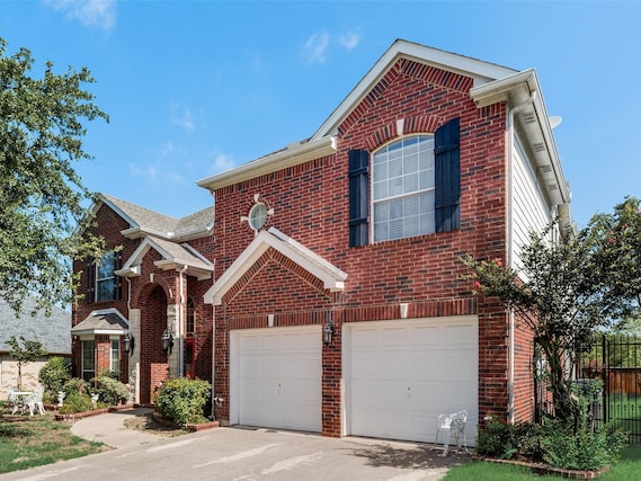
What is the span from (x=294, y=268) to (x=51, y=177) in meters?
7.74

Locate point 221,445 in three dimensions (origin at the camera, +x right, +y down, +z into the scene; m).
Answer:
(-1.97, 4.07, 10.43)

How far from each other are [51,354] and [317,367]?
20533 mm

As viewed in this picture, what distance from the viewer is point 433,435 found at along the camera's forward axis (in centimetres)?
978

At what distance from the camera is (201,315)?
15919mm

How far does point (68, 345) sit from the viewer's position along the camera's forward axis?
92.1ft

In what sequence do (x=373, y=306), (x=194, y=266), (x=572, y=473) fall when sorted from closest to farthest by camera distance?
(x=572, y=473) → (x=373, y=306) → (x=194, y=266)

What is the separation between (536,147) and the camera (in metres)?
11.1

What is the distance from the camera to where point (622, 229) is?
8235 millimetres

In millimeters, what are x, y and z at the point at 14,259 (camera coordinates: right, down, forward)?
(-6747, 421, 11598)

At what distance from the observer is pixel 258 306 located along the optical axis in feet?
41.2

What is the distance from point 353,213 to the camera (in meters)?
11.2

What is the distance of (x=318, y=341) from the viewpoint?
38.0ft

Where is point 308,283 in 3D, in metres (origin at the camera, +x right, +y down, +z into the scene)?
(-0.27, 0.95, 11.64)

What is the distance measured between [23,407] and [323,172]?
42.2 ft

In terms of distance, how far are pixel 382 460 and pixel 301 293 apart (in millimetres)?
4173

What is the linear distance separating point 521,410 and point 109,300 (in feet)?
51.5

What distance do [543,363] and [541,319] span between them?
141 inches

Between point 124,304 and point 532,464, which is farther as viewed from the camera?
point 124,304

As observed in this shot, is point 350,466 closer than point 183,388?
Yes

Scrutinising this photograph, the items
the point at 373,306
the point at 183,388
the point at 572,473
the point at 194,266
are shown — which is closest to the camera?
the point at 572,473

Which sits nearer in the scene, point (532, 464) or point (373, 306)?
point (532, 464)

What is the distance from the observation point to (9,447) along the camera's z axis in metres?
11.0
